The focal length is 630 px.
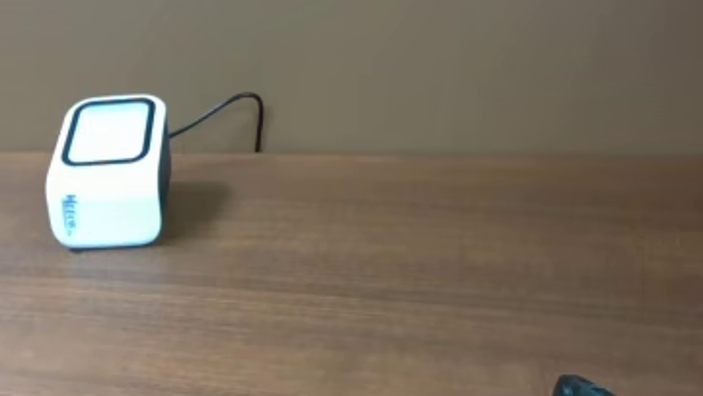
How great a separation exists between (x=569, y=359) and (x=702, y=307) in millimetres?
103

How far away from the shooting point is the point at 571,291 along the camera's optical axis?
0.44 m

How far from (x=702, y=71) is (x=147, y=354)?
0.51 metres

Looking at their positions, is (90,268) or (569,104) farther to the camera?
(569,104)

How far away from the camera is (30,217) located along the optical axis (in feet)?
1.71

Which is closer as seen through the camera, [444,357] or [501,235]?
[444,357]

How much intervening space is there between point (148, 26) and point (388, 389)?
41.0 cm

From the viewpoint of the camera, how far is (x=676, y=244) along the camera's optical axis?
0.49 m

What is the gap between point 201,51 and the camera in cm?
59.3

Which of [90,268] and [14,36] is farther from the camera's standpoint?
[14,36]

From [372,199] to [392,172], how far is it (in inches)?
2.20

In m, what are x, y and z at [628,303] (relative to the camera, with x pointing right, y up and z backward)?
(0.168, -0.065, -0.429)

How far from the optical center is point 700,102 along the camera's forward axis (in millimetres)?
599

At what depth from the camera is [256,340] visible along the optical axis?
38.9 centimetres

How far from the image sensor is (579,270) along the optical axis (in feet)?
1.51

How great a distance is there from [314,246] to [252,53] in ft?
0.71

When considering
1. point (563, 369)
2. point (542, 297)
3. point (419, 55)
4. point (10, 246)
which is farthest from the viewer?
point (419, 55)

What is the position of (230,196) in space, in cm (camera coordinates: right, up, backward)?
(-10.9, 0.2, -55.7)

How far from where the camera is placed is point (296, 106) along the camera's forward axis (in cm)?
61.7

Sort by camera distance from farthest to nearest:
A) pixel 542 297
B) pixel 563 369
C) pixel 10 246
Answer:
pixel 10 246
pixel 542 297
pixel 563 369

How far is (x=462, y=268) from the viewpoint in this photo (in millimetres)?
461

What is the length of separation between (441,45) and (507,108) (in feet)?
0.28

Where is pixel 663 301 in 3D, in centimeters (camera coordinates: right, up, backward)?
(19.0, -6.3, -43.2)
